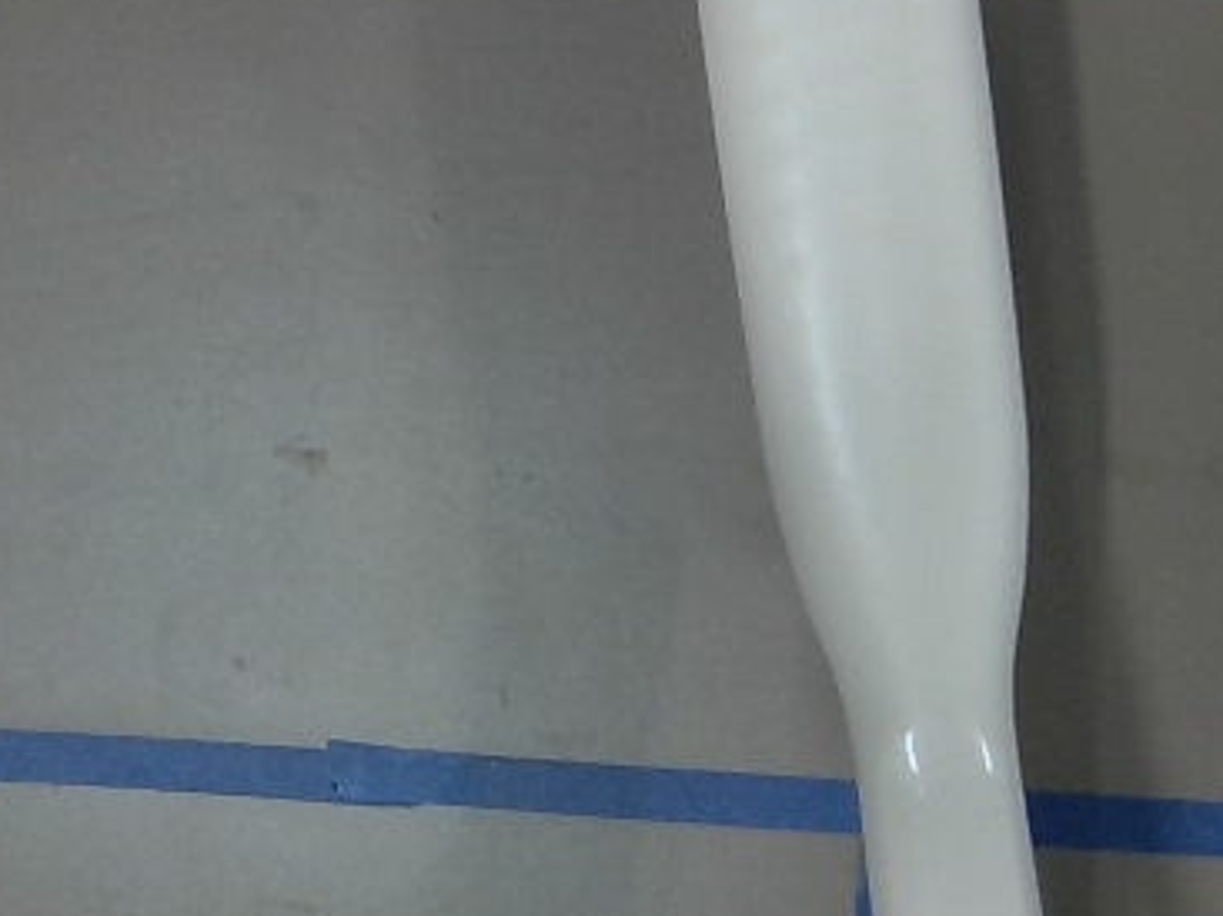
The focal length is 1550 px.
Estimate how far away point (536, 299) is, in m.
0.275
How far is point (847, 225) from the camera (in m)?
0.211
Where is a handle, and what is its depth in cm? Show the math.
Location: (870, 299)
Opposite edges: (766, 449), (1025, 416)
Apparent size = sqrt((1025 - 766)^2 + (449 - 416)^2) = 261 px
Actual size: about 3.6 cm
Depth = focal length * actual size / apparent size = 1550 * 3.6 / 261 = 21.4 cm
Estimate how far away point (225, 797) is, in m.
0.285
